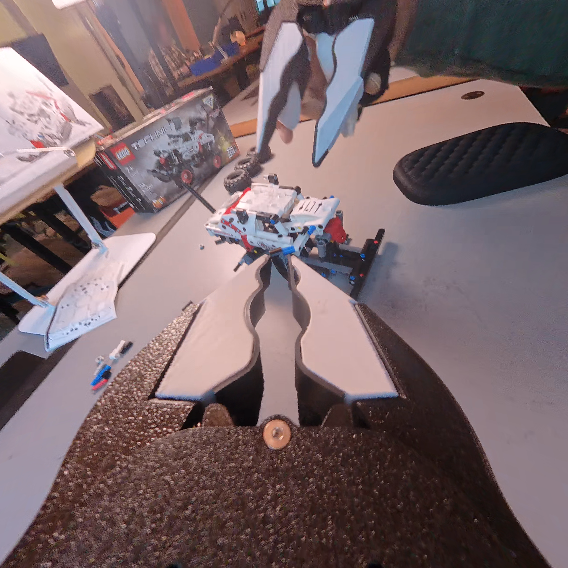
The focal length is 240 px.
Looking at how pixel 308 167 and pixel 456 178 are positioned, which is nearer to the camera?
pixel 456 178

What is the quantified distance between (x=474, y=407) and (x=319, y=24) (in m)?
0.309

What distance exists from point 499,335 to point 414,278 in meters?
0.079

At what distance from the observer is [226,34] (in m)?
3.241

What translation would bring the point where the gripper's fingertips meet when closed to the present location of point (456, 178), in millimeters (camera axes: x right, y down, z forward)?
(202, -110, 128)

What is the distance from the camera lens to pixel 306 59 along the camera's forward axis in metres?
0.199

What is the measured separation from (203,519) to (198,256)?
1.197 ft

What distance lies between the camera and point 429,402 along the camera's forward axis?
6.3cm

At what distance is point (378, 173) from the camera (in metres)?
0.374

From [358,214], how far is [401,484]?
0.320 meters

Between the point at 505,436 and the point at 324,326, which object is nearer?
the point at 324,326

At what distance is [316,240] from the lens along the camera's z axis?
240mm

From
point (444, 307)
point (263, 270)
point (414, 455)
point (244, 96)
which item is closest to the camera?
point (414, 455)

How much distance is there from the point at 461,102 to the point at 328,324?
1.914ft

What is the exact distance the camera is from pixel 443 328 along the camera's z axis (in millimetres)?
198

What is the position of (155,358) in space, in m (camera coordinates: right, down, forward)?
(-0.040, 0.023, 0.073)

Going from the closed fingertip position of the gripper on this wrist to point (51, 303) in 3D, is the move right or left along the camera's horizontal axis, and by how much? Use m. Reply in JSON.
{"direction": "left", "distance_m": 0.386}

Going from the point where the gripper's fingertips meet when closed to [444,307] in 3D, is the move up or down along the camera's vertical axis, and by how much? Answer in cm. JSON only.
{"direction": "down", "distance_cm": 3.5}

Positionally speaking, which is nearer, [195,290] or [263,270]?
[263,270]

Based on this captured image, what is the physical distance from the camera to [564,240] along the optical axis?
8.47 inches

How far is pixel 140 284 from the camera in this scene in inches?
14.67

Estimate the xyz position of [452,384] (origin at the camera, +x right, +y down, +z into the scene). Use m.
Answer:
(0.121, 0.072, 0.171)

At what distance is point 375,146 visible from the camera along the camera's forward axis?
43.1cm

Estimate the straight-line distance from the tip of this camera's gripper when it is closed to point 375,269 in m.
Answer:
0.145

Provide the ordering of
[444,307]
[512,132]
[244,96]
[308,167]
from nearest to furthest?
[444,307], [512,132], [308,167], [244,96]

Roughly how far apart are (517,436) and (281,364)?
0.538ft

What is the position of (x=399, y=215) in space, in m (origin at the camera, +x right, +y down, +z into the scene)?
(0.145, -0.086, 0.300)
